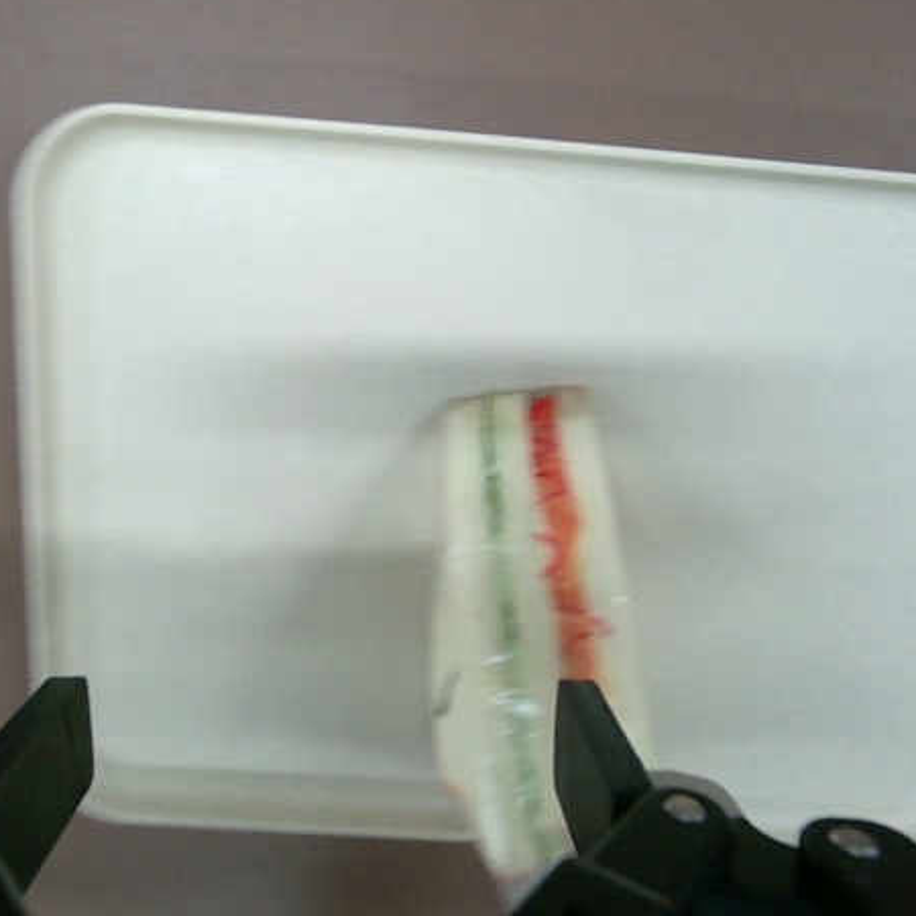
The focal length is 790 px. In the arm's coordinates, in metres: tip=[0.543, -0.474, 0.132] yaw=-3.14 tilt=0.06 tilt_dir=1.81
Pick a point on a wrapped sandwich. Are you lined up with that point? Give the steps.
Wrapped sandwich: pixel (489, 573)
Where the gripper would land: (348, 502)
Gap right in the image ≈ 0.045 m
Gap up in the image ≈ -0.005 m
Image right, in the arm's axes = (cos(yaw), sin(yaw)) = (cos(-3.14), sin(-3.14)) = (-1.000, -0.002)
Image up, in the arm's axes = (-sin(yaw), cos(yaw)) = (0.002, -1.000)
Move = gap right * image right + gap up * image up = 0.045 * (-1.000, -0.002) + (-0.005) * (0.002, -1.000) = (-0.045, 0.005) m
New position = tip + move = (0.543, -0.474) + (-0.045, 0.005) = (0.498, -0.469) m
Distance to move = sqrt((-0.045)^2 + 0.005^2) = 0.045 m
Lined up (within 0.02 m)? 0.045 >= 0.02, so no
